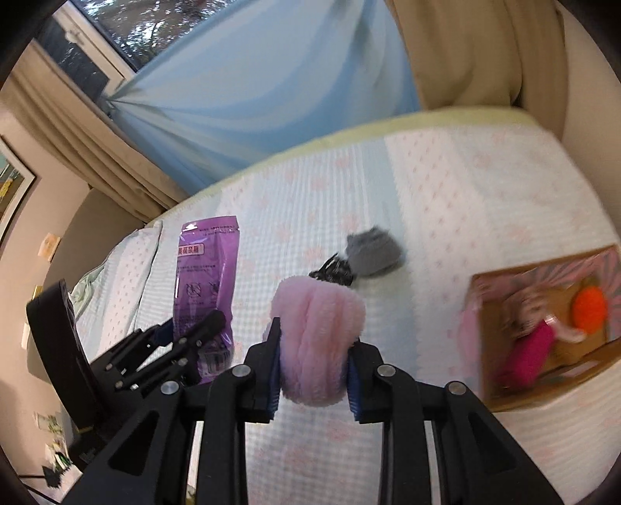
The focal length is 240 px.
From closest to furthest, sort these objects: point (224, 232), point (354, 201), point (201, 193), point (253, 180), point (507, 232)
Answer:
point (224, 232) < point (507, 232) < point (354, 201) < point (253, 180) < point (201, 193)

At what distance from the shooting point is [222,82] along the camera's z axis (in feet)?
2.26

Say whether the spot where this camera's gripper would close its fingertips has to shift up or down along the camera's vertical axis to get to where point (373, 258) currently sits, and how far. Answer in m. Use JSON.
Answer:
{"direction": "up", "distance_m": 0.048}

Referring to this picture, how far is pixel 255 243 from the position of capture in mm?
602

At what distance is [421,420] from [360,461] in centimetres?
35.7

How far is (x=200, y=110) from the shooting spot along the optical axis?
798mm

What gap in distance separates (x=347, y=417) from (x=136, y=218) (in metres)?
1.59

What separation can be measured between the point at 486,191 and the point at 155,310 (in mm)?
1013

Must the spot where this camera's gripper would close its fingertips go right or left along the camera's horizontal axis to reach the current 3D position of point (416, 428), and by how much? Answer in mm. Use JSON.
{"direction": "right", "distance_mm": 28}

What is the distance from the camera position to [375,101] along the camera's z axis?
2.424 ft

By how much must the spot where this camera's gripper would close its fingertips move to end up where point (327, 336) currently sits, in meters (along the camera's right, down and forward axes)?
(0.006, -0.006, -0.032)

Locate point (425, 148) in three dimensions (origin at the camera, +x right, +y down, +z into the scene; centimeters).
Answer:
(27.8, -28.4, 48.5)

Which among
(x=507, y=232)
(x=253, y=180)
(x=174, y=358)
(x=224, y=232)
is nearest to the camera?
(x=174, y=358)

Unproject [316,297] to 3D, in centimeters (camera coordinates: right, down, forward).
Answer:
(0.2, 1.5, 10.9)

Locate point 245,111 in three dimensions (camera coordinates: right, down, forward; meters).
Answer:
(-0.273, -0.636, 0.816)

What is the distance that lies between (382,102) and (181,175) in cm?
111.8

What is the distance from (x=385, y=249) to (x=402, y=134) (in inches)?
15.33

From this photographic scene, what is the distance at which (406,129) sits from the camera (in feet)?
1.77

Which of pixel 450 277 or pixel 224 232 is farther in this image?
pixel 450 277

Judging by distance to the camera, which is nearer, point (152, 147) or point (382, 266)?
point (382, 266)

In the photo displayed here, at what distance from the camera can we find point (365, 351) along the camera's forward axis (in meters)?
0.09

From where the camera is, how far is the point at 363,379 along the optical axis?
0.254 feet

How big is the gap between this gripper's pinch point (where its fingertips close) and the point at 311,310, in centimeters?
3.0

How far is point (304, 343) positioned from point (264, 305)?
1.391ft

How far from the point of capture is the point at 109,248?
3.379ft

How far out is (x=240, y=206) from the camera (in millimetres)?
713

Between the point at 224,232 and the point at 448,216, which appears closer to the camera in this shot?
the point at 224,232
